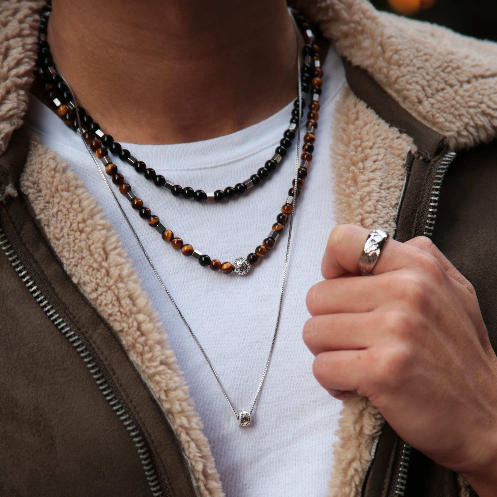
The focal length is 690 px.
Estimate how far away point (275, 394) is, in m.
0.333
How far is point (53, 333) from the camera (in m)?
0.313
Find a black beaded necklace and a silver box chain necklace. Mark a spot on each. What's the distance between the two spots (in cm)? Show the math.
Black beaded necklace: at (200, 196), depth ≈ 35.7 cm
Silver box chain necklace: at (237, 414), depth ≈ 32.7 cm
Gap in the image plane ≈ 10.7 cm
Depth gap = 35.7 - 32.7 = 3.0 cm
Distance = √(gap in the image plane² + depth gap²) = √(10.7² + 3.0²) = 11.1 cm
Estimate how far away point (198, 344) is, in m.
0.333
